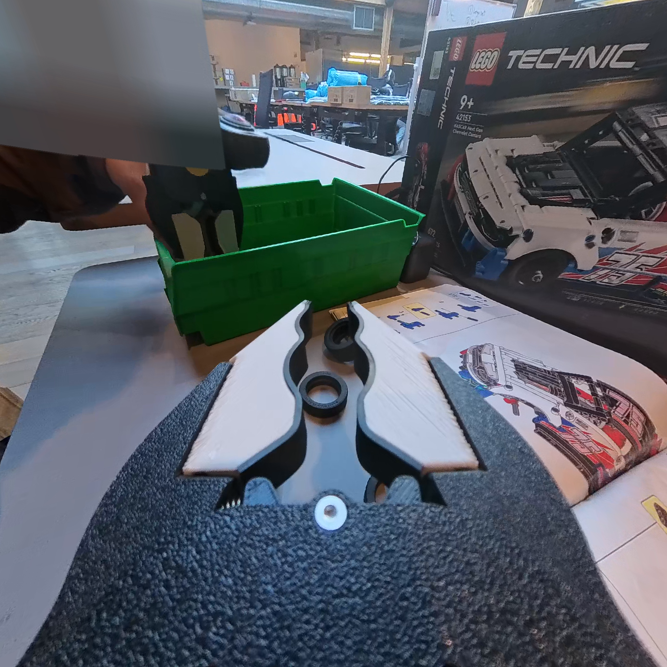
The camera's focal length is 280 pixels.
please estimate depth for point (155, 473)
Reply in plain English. It's about 6.2cm away.
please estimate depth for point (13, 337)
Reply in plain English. It's about 134.0cm away.
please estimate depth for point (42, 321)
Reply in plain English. It's about 144.0cm away.
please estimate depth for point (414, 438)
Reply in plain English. It's about 7.0cm away.
